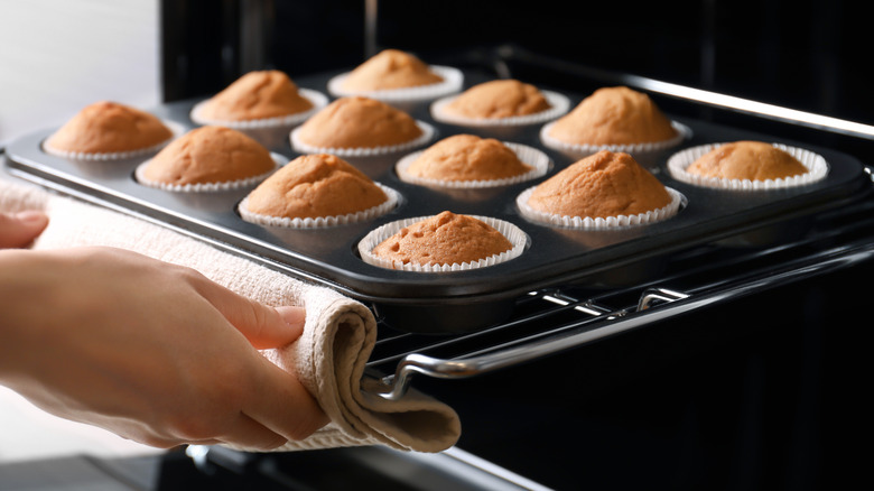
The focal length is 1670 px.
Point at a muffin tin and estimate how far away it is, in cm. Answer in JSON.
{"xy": [416, 200], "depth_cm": 78.1}
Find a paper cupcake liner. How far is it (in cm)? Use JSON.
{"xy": [417, 267], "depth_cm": 68.1}
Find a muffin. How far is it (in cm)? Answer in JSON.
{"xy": [444, 242], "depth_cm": 69.3}
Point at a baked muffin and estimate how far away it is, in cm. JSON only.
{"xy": [600, 188], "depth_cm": 74.4}
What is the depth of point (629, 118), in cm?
85.0
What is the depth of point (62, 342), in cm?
56.4
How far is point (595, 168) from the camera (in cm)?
75.7
